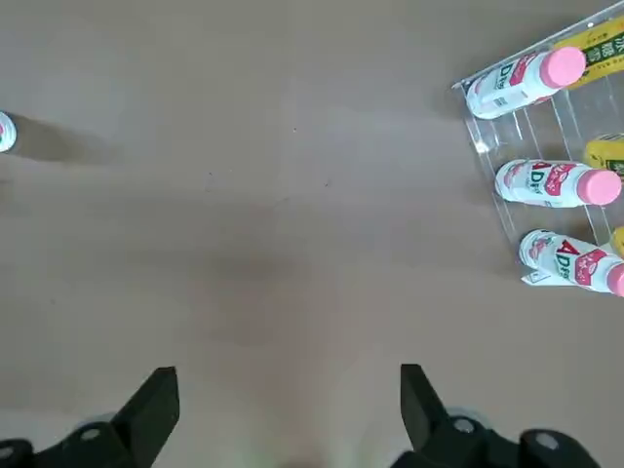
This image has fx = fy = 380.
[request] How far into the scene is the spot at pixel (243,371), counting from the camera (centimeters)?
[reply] 68.4cm
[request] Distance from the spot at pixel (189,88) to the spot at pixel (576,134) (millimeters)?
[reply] 611mm
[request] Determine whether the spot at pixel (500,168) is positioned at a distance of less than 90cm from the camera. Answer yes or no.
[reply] Yes
